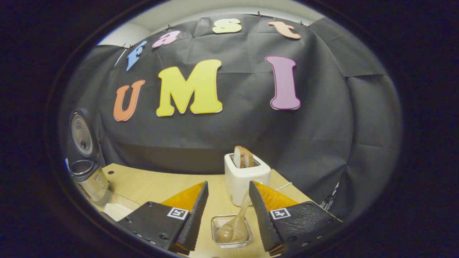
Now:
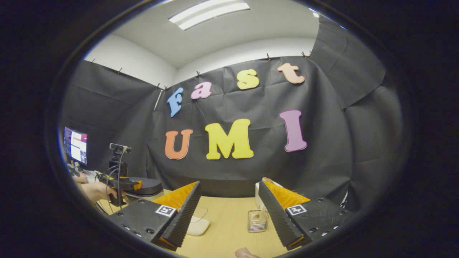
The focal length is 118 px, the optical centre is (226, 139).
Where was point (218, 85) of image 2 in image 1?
[188, 32]
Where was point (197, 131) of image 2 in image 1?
[150, 80]
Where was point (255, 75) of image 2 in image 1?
[238, 23]
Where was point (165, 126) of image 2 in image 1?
[118, 82]
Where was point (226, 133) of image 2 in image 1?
[185, 78]
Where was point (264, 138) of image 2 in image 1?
[240, 86]
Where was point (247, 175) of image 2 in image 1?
[212, 141]
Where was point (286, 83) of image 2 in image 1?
[277, 34]
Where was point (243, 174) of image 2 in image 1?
[206, 139]
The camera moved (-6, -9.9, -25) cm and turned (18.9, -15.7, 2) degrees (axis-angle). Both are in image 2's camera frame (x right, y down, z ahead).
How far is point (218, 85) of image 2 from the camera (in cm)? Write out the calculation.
In image 1: (188, 32)
Lens distortion: too large to triangulate
Depth ≈ 101.8 cm
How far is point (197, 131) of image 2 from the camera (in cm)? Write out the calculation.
In image 1: (150, 80)
Lens distortion: too large to triangulate
Depth ≈ 96.6 cm
